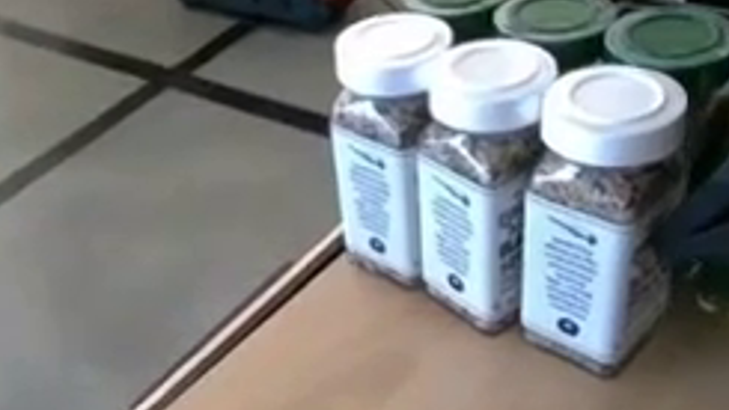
- Relative to where the white-topped spice jar at 611,170 is in the frame, is the green-lidded spice jar at 560,22 up or down?
Options: up | down
- up
- Is the white-topped spice jar at 611,170 wider than what fits between fingers that open to 7cm?
Options: No | Yes
- No
- Please say which way the white-topped spice jar at 611,170 must be moved horizontally for it to be centred in this photo.
Options: left | right
- left
